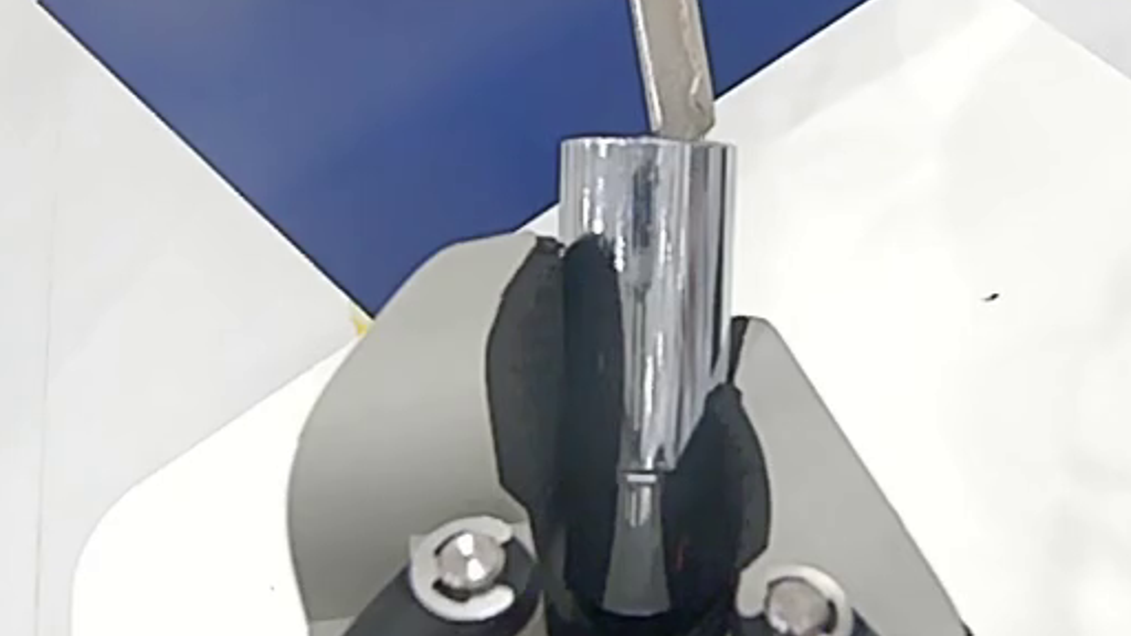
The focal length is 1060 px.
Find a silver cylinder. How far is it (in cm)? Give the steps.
Position in the image: (648, 199)
Opposite edges: (646, 138), (646, 612)
Span in pixels = 612 − 138 = 474 px
Actual span ≈ 5.0 cm
Depth = focal length × actual span ÷ span in pixels = 1060 × 5.0 ÷ 474 = 11.2 cm
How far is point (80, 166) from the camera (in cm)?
232.4
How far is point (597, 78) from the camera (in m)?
0.61
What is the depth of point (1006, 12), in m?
0.53
